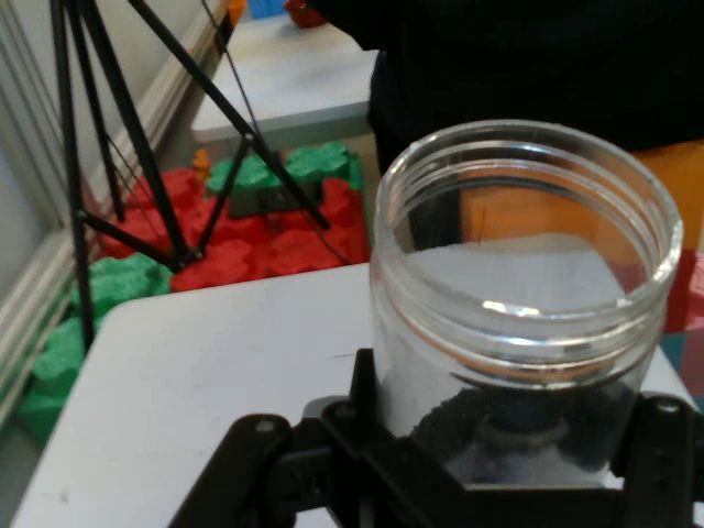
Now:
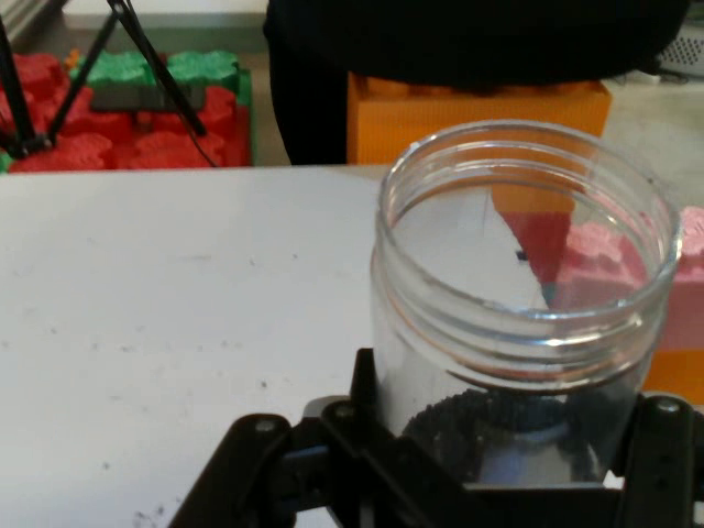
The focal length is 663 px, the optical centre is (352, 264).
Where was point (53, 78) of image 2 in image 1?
[191, 191]
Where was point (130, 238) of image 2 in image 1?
[284, 342]
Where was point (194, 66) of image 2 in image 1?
[309, 161]
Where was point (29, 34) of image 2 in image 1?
[163, 146]
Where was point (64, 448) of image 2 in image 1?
out of view
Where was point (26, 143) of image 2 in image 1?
[182, 257]
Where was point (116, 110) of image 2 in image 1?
[249, 214]
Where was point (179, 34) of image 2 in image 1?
[293, 133]
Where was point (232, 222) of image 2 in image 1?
[367, 318]
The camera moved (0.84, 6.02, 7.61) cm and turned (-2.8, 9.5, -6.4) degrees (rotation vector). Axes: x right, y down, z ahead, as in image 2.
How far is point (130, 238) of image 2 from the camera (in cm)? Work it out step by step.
Same point in image 1: (284, 342)
Lens distortion: small
Without the rotation = (284, 342) rotated by (2.8, -9.5, 6.4) degrees = (164, 297)
Shift in y = 297 - 238 = 59 px
Pixels from centre = 297 - 264 = 33 px
Depth = (focal length * move down - pixels from centre * move ahead) / shift = (663 * 6.02 - 33 * 7.61) / 59 = (3991.26 - 251.13) / 59 = 3740.13 / 59 = 63.4 cm
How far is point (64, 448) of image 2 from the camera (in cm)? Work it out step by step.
Same point in image 1: out of view, so can't triangulate
Depth by eye ≈ 44.2 cm
